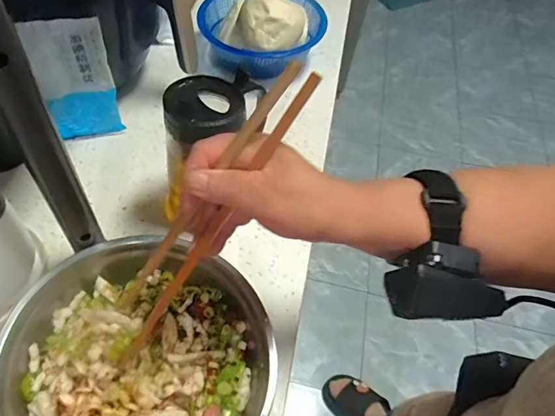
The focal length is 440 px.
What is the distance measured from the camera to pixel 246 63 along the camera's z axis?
63.4cm

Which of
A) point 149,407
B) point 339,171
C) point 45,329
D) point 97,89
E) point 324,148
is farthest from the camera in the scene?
point 339,171

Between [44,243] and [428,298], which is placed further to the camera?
[44,243]

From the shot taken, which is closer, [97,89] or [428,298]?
[428,298]

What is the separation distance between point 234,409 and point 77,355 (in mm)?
132

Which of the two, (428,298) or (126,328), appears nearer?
(428,298)

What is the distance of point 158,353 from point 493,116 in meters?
1.767

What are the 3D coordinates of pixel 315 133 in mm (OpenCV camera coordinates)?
(49, -99, 585)

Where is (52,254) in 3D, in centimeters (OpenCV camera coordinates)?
(-23.8, 4.9, 44.2)

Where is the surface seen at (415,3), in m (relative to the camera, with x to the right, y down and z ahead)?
(0.650, -0.973, 2.151)

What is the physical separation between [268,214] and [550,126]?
1.868 m

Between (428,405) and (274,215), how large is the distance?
1.539ft

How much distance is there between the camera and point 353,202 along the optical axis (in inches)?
11.30

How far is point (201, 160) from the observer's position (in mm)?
273

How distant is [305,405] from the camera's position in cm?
110.0

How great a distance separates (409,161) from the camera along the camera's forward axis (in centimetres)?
165.0

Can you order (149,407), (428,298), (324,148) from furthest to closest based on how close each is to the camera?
(324,148)
(149,407)
(428,298)

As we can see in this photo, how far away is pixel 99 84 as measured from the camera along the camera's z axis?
0.499m

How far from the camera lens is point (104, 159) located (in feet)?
1.747

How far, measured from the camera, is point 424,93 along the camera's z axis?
5.977ft

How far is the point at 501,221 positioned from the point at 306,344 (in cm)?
98.1

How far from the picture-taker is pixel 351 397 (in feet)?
3.617

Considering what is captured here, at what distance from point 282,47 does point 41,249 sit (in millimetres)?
383
